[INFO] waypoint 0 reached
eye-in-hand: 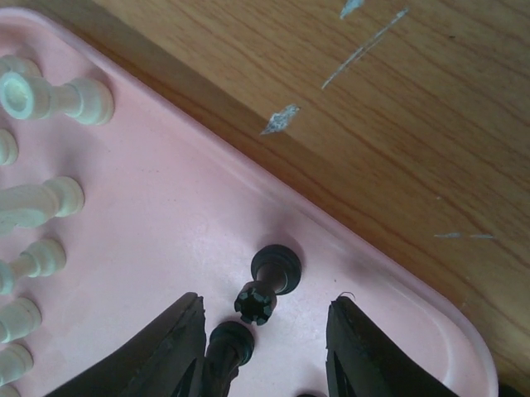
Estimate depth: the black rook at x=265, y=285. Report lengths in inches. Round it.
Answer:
4 inches.
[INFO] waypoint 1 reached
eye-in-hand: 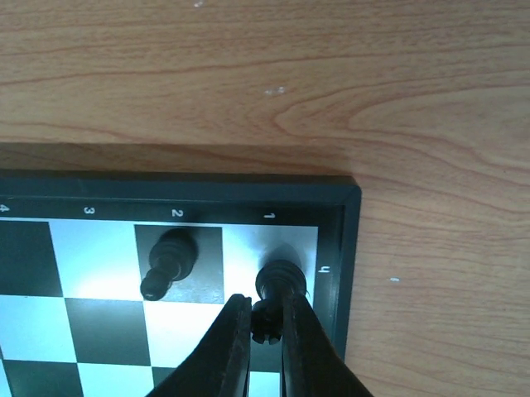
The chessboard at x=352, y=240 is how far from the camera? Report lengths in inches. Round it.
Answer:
4 inches.
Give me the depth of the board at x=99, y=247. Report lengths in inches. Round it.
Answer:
5 inches.
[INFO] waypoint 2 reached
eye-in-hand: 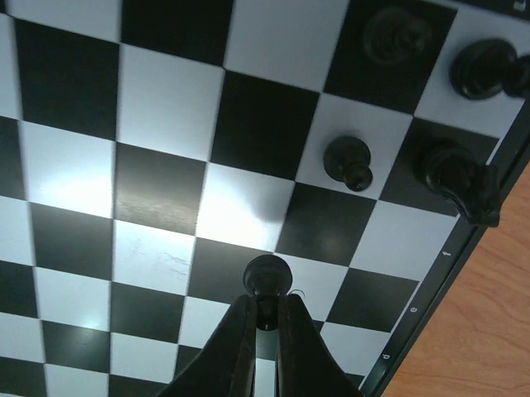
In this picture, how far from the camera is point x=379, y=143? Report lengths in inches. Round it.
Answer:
4 inches.
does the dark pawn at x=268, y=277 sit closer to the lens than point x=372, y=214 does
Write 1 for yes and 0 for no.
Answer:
1
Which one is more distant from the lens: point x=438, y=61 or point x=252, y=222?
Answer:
Point x=252, y=222.
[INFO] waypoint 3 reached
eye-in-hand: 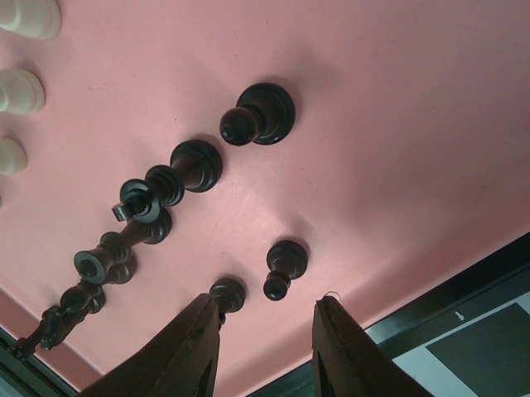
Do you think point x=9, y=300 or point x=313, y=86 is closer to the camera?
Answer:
Point x=313, y=86.
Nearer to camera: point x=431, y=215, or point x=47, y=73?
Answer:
Point x=431, y=215.
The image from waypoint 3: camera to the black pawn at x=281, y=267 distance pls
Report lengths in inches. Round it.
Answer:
5 inches.
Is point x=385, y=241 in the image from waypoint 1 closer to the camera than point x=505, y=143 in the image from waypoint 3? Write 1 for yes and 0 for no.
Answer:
0
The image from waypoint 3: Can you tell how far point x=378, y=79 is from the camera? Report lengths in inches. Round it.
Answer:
4 inches.
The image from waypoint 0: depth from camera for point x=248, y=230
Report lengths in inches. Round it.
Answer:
5 inches.
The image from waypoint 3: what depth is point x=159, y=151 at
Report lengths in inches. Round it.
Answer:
5 inches.
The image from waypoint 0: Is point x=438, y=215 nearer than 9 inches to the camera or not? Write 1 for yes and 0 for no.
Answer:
1
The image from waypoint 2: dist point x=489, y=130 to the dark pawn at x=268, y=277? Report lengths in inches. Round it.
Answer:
3 inches.
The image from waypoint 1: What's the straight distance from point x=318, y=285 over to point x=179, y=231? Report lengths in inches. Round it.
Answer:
2 inches.
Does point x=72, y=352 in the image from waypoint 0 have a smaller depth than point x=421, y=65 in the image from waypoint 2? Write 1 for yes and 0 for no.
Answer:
0
